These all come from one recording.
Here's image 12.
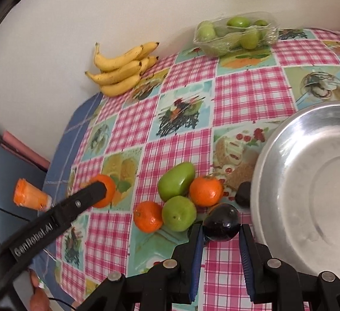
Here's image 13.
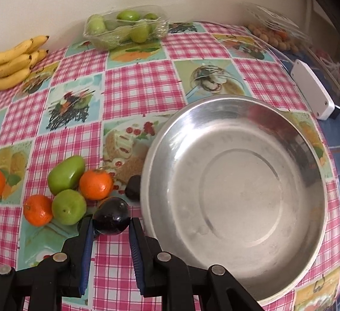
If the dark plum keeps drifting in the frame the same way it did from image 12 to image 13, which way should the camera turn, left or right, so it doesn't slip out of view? Left.
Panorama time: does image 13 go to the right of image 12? Yes.
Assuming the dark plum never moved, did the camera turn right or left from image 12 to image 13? Right.
